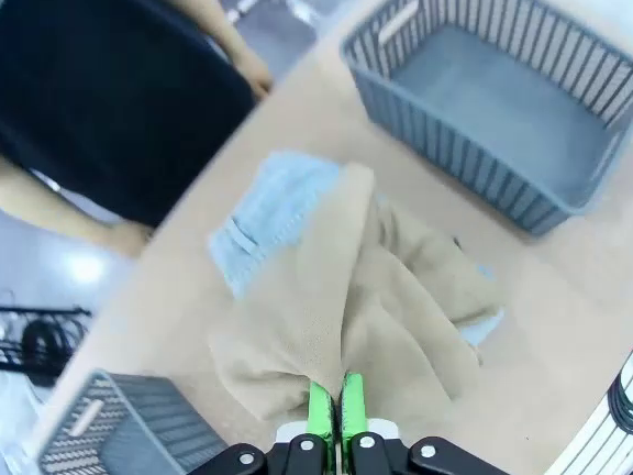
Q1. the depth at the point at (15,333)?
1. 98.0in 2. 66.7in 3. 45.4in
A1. 2

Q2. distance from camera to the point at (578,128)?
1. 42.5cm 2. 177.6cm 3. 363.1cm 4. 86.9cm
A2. 1

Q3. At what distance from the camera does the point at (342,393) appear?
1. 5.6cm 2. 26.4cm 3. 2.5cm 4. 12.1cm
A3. 4

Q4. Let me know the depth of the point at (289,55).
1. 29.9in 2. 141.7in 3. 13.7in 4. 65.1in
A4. 4

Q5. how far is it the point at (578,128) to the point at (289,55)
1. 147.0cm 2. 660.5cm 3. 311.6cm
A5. 1

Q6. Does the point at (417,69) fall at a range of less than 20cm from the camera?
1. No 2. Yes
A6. 1

